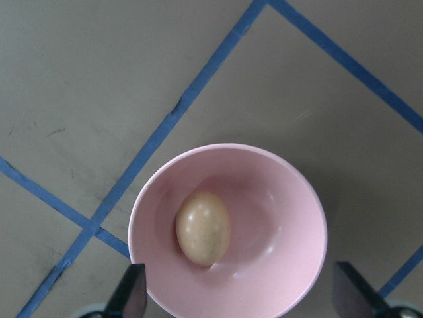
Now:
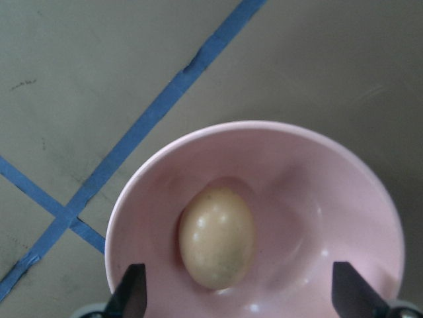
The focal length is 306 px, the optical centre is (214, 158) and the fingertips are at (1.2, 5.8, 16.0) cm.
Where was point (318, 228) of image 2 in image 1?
[274, 213]
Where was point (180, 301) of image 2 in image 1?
[181, 280]
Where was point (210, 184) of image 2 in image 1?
[196, 189]
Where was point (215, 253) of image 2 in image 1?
[202, 238]
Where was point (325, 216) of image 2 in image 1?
[277, 205]
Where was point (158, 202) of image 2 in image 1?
[160, 206]
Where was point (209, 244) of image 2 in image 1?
[198, 233]
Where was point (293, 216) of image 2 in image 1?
[257, 207]
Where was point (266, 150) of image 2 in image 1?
[232, 162]
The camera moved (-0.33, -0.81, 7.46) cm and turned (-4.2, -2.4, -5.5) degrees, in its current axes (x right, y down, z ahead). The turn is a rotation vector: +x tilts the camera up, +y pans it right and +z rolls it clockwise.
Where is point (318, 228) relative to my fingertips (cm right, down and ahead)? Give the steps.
Same point in image 1: (274, 213)
Lens distortion: small
Corrected for the turn = (274, 213) rotated by (4.2, 2.4, 5.5) degrees = (282, 197)
Parallax in x = 282 - 318 = -36 px
Pixels from centre = 282 - 214 = 68 px
Depth = (focal length * move right - pixels from centre * move ahead) / parallax = (306 * (-0.33) - 68 * 7.46) / (-36) = (-100.98 - 507.28) / (-36) = -608.26 / (-36) = 16.9 cm
Right of the camera = (x - centre x) * depth / focal length = (318 - 214) * 16.9 / 306 = 5.7 cm
Down from the camera = (y - centre y) * depth / focal length = (228 - 158) * 16.9 / 306 = 3.9 cm
From the fingertips = (right, down, depth) - fingertips = (5.7, 3.9, 16.9) - (1.2, 5.8, 16.0) = (4.5, -1.9, 0.9) cm
Would closing now pinch that exact spot? no
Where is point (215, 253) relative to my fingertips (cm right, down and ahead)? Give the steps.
Same point in image 1: (202, 238)
Lens distortion: small
Corrected for the turn = (202, 238) rotated by (4.2, 2.4, 5.5) degrees = (208, 214)
Parallax in y = 214 - 253 = -39 px
Pixels from centre = 214 - 158 = 56 px
Depth = (focal length * move down - pixels from centre * move ahead) / parallax = (306 * (-0.81) - 56 * 7.46) / (-39) = (-247.86 - 417.76) / (-39) = -665.62 / (-39) = 17.1 cm
Right of the camera = (x - centre x) * depth / focal length = (215 - 214) * 17.1 / 306 = 0.1 cm
Down from the camera = (y - centre y) * depth / focal length = (253 - 158) * 17.1 / 306 = 5.3 cm
From the fingertips = (right, down, depth) - fingertips = (0.1, 5.3, 17.1) - (1.2, 5.8, 16.0) = (-1.1, -0.5, 1.1) cm
Would closing now pinch that exact spot? maybe
